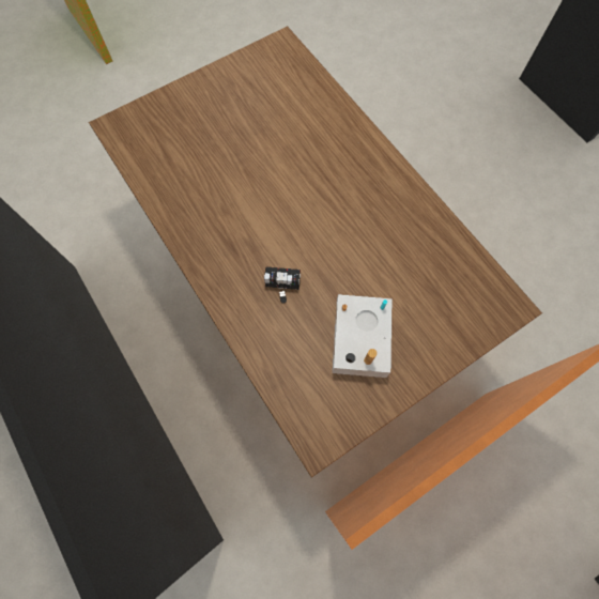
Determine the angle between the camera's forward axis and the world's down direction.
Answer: 20 degrees.
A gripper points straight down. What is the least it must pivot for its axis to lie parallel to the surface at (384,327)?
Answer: 90 degrees.
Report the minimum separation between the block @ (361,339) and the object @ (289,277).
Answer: 0.10 meters.
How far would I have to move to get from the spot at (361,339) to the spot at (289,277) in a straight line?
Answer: 0.23 meters.
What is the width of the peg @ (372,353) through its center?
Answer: 0.02 meters.
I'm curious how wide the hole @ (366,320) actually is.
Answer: 0.05 meters.
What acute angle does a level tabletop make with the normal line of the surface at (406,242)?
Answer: 90 degrees.
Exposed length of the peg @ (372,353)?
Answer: 0.07 meters.
